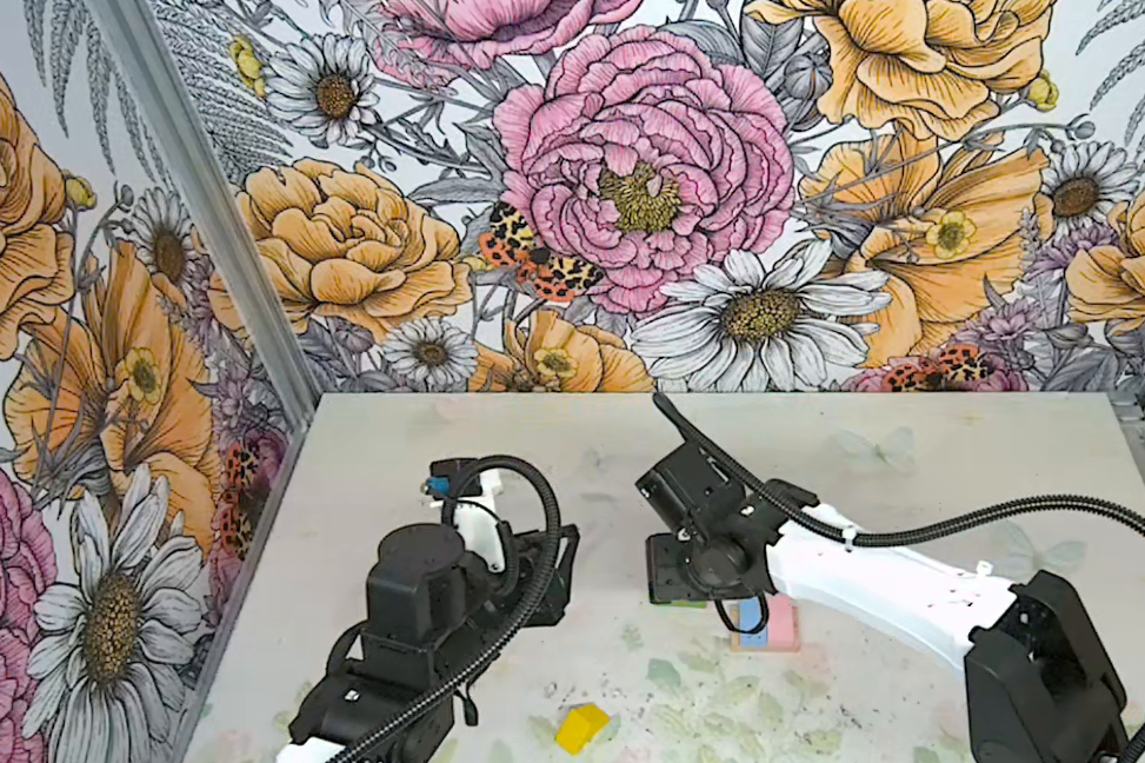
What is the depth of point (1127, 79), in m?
0.939
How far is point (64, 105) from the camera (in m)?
0.789
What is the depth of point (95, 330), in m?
0.834
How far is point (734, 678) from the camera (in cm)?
96.8
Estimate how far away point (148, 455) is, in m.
0.916
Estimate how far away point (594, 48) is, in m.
0.905
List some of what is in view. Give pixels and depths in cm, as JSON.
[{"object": "yellow wood block", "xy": [586, 722], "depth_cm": 91.9}]
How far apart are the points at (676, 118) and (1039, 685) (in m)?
0.703
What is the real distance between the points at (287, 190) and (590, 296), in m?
0.362
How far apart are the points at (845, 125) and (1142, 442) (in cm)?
61.5
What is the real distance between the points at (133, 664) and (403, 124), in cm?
62.1
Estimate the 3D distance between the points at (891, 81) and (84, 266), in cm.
80.4
